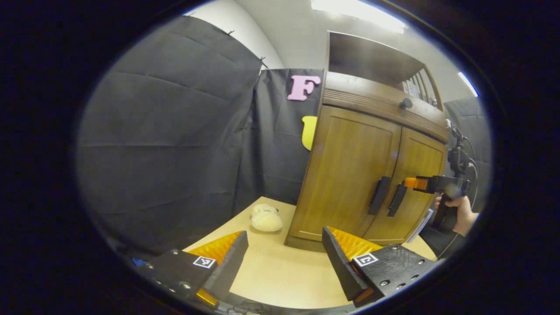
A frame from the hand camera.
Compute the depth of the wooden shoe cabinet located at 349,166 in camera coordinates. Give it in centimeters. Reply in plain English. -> The wooden shoe cabinet located at 349,166 lies at roughly 27.1 centimetres from the camera.
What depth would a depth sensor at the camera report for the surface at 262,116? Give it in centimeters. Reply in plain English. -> The distance between the lens and the surface at 262,116 is 87.5 centimetres.
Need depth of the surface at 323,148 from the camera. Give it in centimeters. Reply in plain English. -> The depth of the surface at 323,148 is 28.0 centimetres.
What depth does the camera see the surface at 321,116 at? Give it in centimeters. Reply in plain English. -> Along the camera's viewing axis, the surface at 321,116 is 27.6 centimetres out.
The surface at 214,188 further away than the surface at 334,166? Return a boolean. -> True
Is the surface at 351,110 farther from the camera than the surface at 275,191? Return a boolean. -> False
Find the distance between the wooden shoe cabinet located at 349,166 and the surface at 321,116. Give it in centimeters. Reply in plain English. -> Going straight from the wooden shoe cabinet located at 349,166 to the surface at 321,116 covers 13.4 centimetres.
